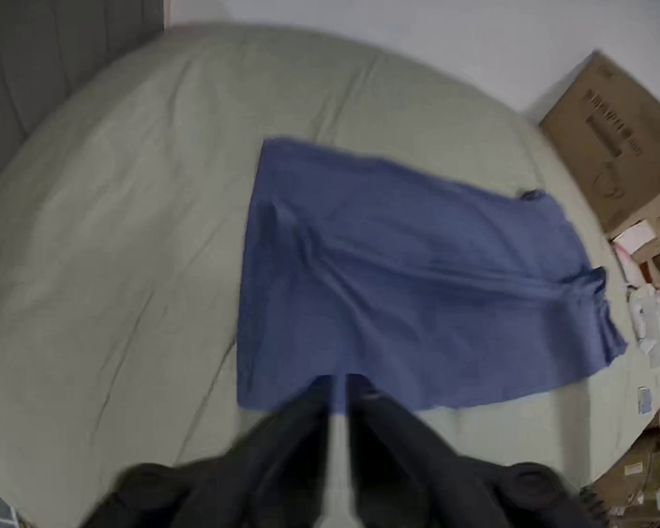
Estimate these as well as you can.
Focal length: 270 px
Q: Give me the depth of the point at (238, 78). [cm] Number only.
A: 38.1
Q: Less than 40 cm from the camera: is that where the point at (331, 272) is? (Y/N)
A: Y.
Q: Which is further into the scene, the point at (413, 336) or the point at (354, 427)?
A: point at (413, 336)
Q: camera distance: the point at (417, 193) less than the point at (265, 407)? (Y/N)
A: N.
